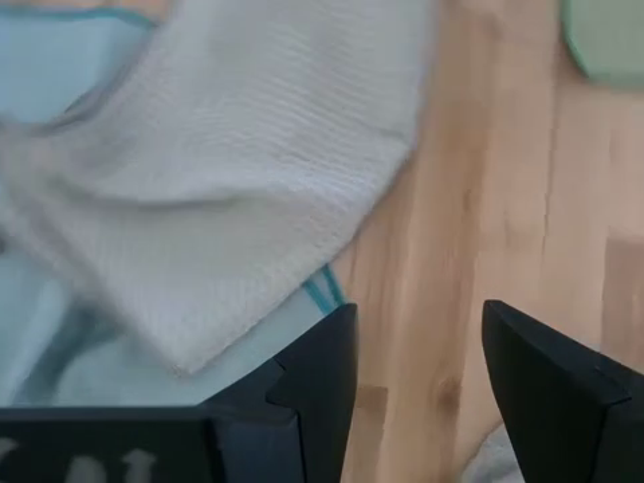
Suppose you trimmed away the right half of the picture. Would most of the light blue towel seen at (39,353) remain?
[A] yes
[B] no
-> A
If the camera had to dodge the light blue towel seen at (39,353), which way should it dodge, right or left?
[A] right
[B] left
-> A
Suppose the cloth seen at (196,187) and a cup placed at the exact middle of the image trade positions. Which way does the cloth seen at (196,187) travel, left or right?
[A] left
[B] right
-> B
